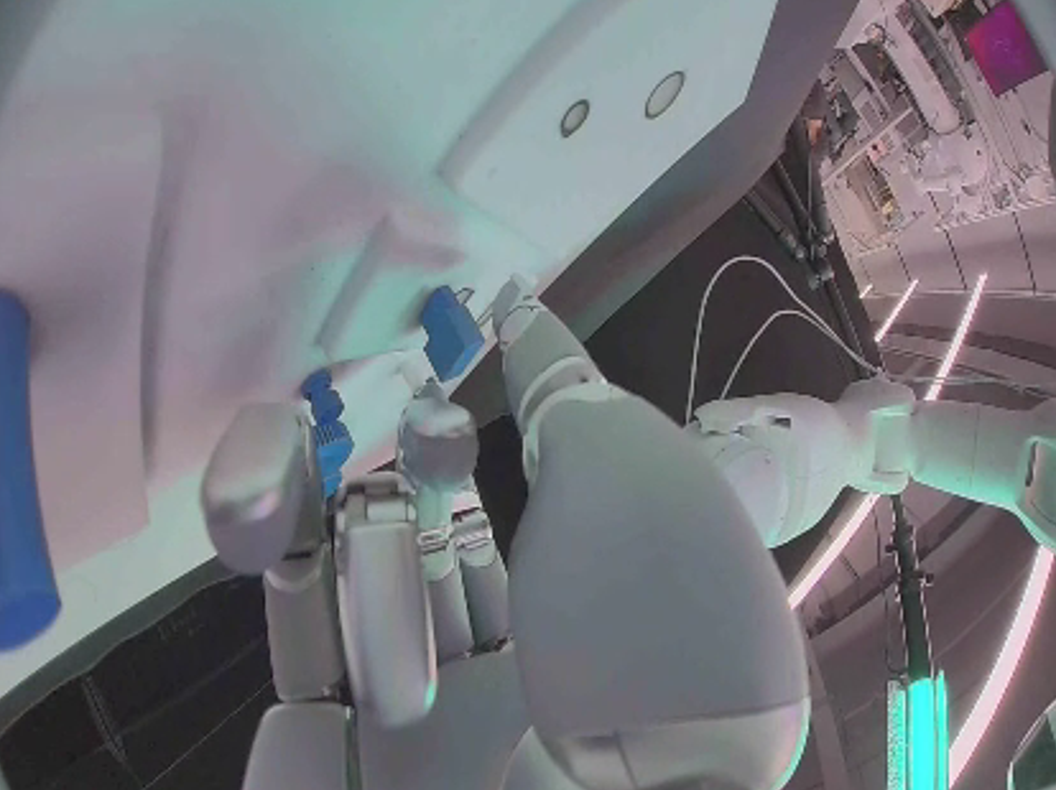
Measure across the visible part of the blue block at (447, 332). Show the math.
Real size ≈ 2.0 cm
Endpoints: (426, 343), (472, 320)
Size in pixels = √((472 − 426)² + (343 − 320)²) = 51 px
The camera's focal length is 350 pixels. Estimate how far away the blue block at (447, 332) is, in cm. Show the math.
Depth = focal length × real size ÷ size in pixels = 350 × 2.0 ÷ 51 = 13.7 cm
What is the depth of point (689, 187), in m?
0.260
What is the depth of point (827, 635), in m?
2.081
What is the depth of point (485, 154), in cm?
8.7
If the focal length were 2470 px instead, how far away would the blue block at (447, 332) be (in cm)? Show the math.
Depth = focal length × real size ÷ size in pixels = 2470 × 2.0 ÷ 51 = 96.9 cm
